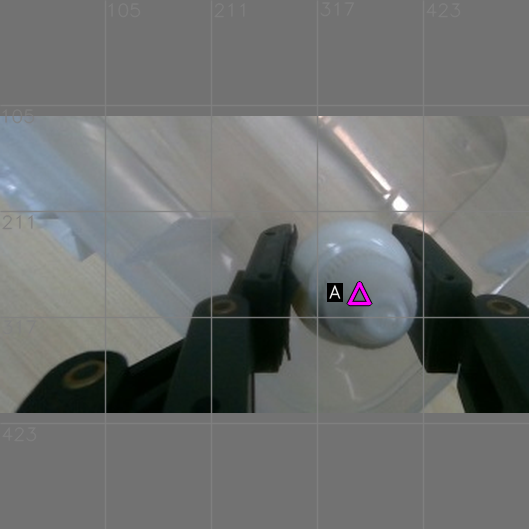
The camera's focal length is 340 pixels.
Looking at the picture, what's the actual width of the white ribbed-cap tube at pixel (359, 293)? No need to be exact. Just about 3 cm.
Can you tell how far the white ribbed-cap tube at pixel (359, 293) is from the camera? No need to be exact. The white ribbed-cap tube at pixel (359, 293) sits about 7 cm away.
